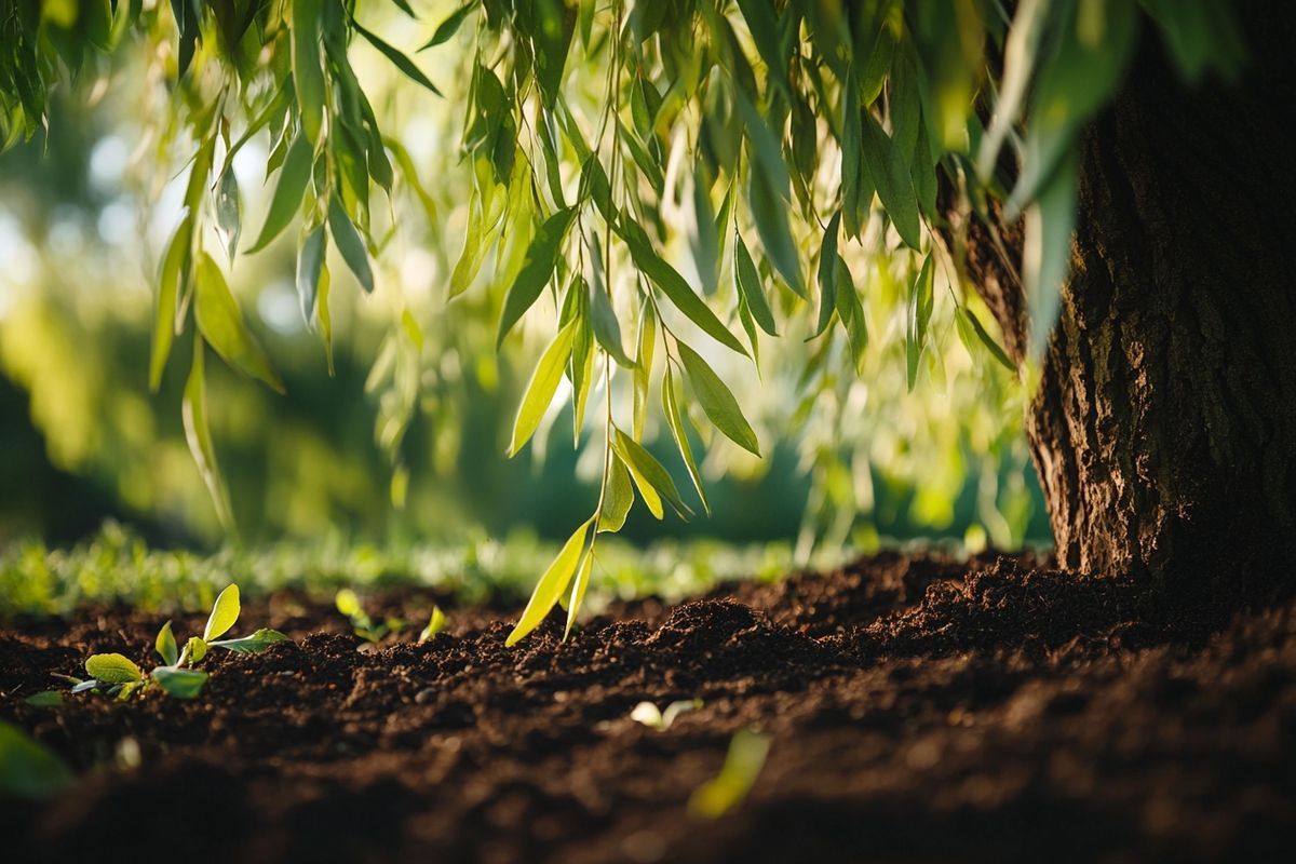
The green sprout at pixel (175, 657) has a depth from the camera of 23.2 in.
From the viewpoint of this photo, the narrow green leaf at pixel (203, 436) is 19.6 in away.
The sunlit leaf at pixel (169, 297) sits 18.8 in from the camera.
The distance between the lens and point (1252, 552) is 22.6 in.
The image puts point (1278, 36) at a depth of 22.1 in.
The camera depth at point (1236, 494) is 23.0 in.
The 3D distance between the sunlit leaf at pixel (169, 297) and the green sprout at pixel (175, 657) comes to 8.3 in.
